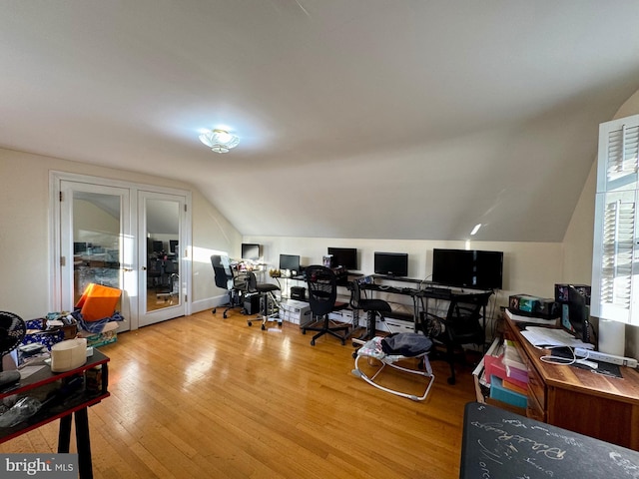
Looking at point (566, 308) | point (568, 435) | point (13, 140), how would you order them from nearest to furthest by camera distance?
point (568, 435), point (566, 308), point (13, 140)

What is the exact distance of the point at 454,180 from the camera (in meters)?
2.83

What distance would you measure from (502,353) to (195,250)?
469 centimetres

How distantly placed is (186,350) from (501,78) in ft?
13.1

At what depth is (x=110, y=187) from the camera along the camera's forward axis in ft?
12.1

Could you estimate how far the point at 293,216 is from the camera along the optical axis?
14.8 feet

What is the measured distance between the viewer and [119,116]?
2023mm

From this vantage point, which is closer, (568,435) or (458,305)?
(568,435)

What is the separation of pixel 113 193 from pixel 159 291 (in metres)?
1.70

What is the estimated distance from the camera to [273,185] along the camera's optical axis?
388 centimetres

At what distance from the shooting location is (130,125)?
2195mm

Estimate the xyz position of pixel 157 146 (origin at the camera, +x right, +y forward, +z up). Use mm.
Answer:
(-1693, 2729, 974)

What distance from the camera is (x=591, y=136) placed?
2.04 m

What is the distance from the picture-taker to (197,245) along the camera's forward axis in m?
4.84

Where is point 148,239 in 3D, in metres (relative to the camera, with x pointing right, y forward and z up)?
(-2.70, 4.12, 0.01)

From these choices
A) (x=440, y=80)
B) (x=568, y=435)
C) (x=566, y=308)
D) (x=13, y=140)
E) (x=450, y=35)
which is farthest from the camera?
(x=13, y=140)

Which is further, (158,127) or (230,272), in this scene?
(230,272)

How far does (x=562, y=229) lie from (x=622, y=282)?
6.34 ft

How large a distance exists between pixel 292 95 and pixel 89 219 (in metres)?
3.59

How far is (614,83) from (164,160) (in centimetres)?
401

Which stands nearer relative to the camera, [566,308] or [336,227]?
[566,308]

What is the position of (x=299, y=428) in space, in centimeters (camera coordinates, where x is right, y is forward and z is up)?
(-16, 201, -145)

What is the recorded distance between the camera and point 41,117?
2.07 m
